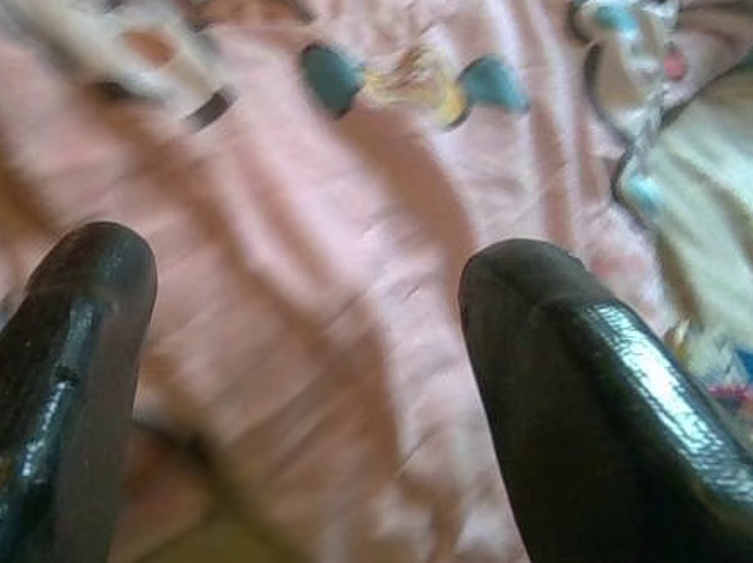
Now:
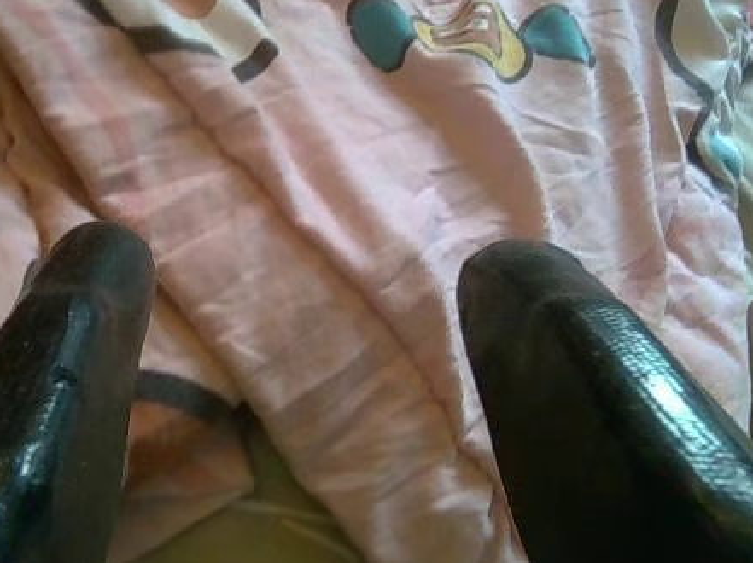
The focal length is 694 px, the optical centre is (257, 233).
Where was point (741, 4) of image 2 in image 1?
[657, 58]
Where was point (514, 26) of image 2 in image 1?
[453, 76]
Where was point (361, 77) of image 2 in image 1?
[310, 124]
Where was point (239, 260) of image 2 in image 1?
[195, 299]
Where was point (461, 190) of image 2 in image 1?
[403, 231]
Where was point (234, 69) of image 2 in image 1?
[192, 117]
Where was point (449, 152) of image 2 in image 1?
[392, 195]
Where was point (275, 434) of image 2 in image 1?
[226, 466]
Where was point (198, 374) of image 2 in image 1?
[157, 408]
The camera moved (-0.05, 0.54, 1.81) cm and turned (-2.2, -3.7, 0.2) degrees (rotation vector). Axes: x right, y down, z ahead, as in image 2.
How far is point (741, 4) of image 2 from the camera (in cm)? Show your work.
In image 1: (657, 58)
Lens distortion: too large to triangulate
Depth by eye ≈ 41.8 cm
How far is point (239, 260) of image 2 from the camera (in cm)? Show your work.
In image 1: (195, 299)
Lens distortion: small
Corrected for the turn = (195, 299) rotated by (2.2, 3.7, -0.2) degrees = (240, 272)
Shift in y = 272 - 260 = 12 px
Pixels from centre = 272 - 233 = 39 px
Depth = (focal length * move down - pixels from centre * move ahead) / shift = (694 * 0.54 - 39 * 1.81) / 12 = (374.76 - 70.59) / 12 = 304.17 / 12 = 25.3 cm
